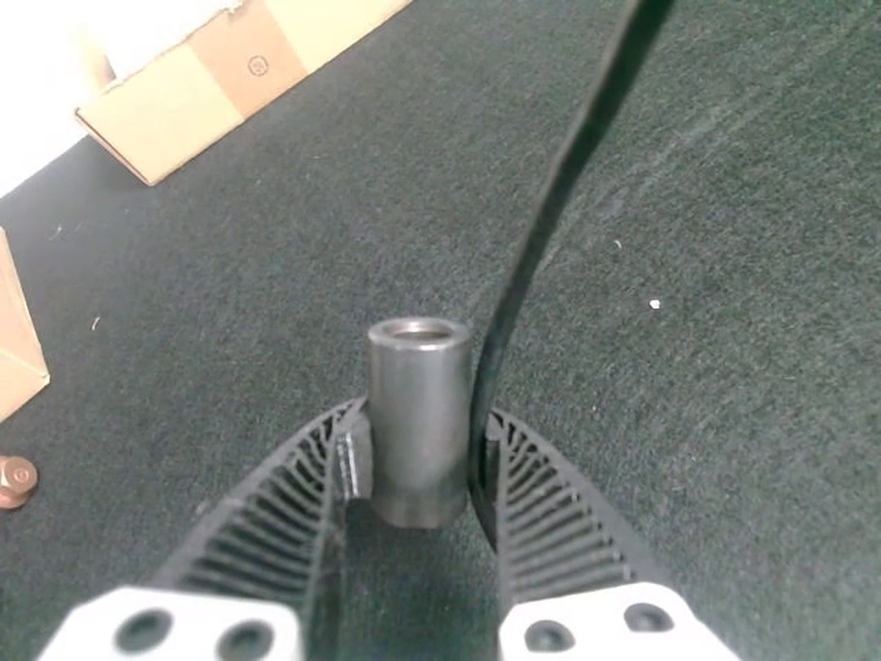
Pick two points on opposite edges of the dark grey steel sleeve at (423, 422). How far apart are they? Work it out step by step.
True span ≈ 1.8 cm
Opposite edges: (371, 421), (467, 424)
Span in the image = √((467 − 371)² + (424 − 421)²) = 96 px
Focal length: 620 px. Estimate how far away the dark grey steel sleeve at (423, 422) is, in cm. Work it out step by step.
Distance from the camera = focal length × true span ÷ span in the image = 620 × 1.8 ÷ 96 = 11.6 cm
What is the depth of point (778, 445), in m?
0.15
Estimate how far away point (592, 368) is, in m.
0.17
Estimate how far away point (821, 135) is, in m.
0.18
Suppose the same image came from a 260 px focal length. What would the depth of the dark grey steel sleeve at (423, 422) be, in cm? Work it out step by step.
Distance from the camera = focal length × true span ÷ span in the image = 260 × 1.8 ÷ 96 = 4.9 cm
